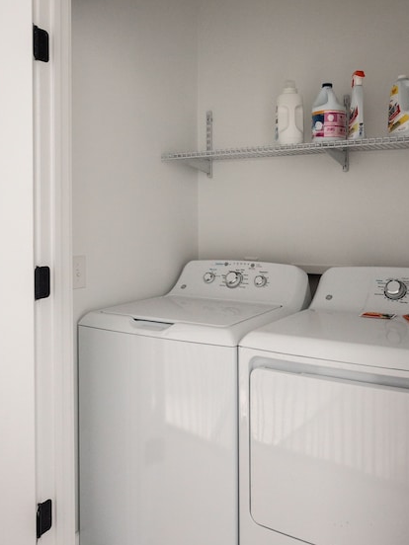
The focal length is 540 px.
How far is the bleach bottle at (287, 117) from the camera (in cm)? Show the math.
Opposite edges: (289, 81), (289, 146)
Real size ≈ 27.5 cm
Apparent size = 146 - 81 = 65 px
Depth = focal length × real size / apparent size = 540 × 27.5 / 65 = 228.5 cm
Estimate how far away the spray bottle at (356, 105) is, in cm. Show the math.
Opposite edges: (356, 70), (355, 140)
Real size ≈ 27.4 cm
Apparent size = √((356 - 355)² + (140 - 70)²) = 70 px
Depth = focal length × real size / apparent size = 540 × 27.4 / 70 = 211.4 cm
